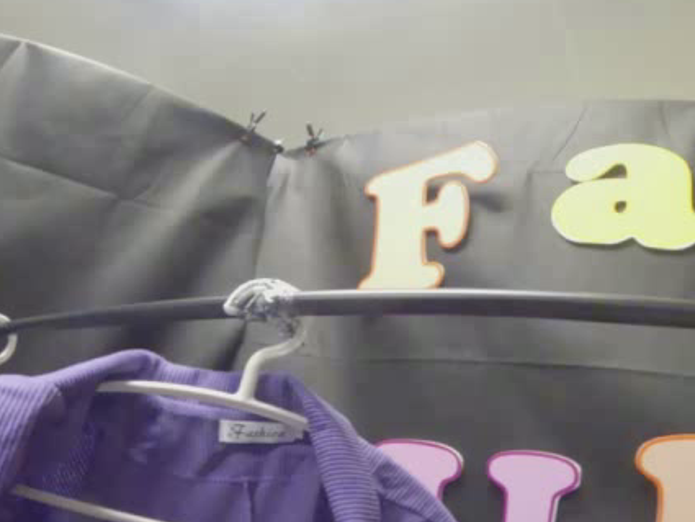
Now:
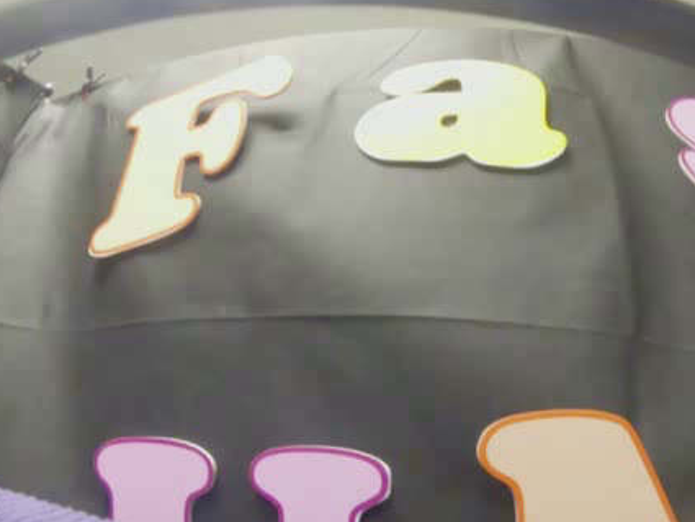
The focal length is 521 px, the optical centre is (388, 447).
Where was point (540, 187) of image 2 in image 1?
[688, 264]
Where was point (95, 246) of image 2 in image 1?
[361, 296]
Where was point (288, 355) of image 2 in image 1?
[517, 390]
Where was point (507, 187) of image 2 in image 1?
[665, 265]
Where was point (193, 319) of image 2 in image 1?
[448, 361]
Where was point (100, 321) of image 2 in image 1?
[370, 354]
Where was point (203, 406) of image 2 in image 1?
[455, 421]
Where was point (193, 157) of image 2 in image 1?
[431, 231]
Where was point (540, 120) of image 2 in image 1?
[688, 204]
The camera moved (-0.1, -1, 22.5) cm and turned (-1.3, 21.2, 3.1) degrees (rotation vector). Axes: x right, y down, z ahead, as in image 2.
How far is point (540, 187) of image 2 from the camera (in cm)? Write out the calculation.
Match in image 1: (688, 264)
Lens distortion: too large to triangulate
Depth ≈ 46.0 cm
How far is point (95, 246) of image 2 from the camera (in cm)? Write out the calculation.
Match in image 1: (361, 296)
Lens distortion: too large to triangulate
Depth ≈ 51.7 cm
